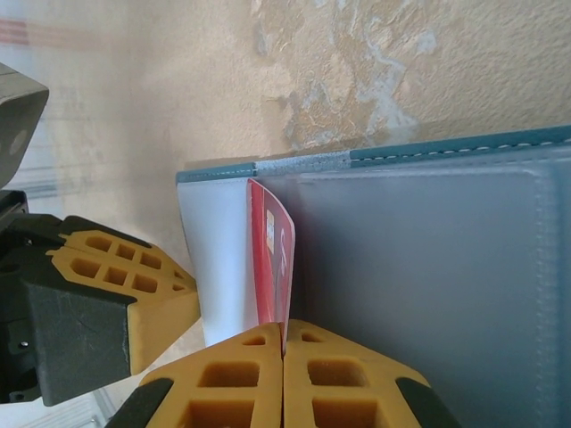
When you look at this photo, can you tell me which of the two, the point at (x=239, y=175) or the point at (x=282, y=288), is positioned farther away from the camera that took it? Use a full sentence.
Seen from the camera, of the point at (x=239, y=175) and the point at (x=282, y=288) the further one is the point at (x=239, y=175).
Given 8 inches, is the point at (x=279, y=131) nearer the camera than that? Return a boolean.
True
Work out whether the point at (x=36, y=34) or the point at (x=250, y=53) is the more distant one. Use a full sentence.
Between the point at (x=36, y=34) and the point at (x=250, y=53), the greater distance from the camera belongs to the point at (x=36, y=34).
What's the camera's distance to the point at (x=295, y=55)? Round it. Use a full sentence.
From where the picture was taken, the point at (x=295, y=55) is about 4 inches away.
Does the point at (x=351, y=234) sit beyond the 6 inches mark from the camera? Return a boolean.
False
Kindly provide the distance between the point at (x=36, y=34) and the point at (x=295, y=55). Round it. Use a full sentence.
The distance from the point at (x=36, y=34) to the point at (x=295, y=55) is 18 inches.
